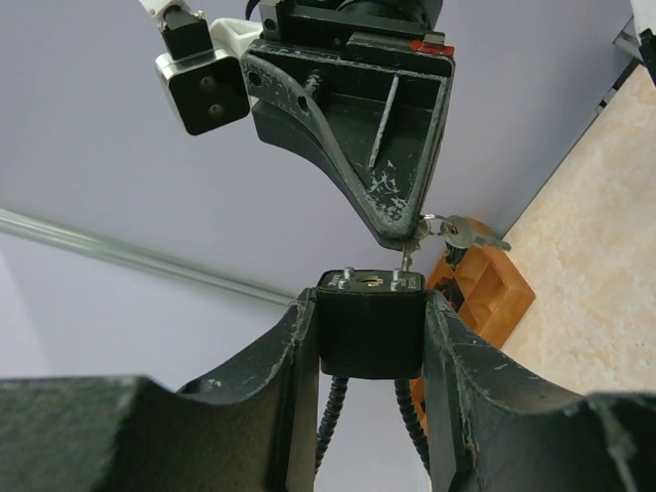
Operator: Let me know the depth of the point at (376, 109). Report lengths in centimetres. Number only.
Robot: 21
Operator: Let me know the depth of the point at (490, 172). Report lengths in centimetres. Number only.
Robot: 80
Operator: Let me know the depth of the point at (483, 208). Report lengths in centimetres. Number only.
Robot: 84
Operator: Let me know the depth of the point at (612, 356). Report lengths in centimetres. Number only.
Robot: 48
